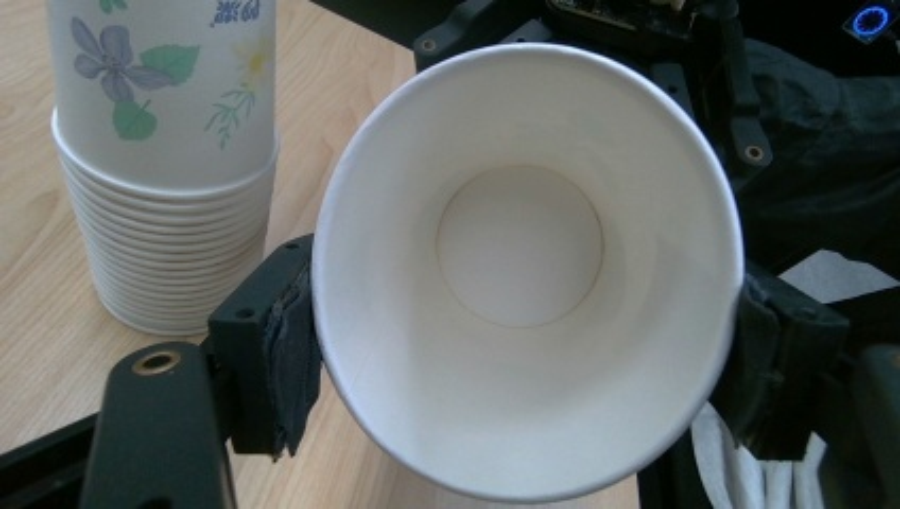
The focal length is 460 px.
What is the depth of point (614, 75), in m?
0.078
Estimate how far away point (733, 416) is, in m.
0.079
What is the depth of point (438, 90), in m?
0.082
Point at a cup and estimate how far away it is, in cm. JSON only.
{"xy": [521, 287], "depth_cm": 13.8}
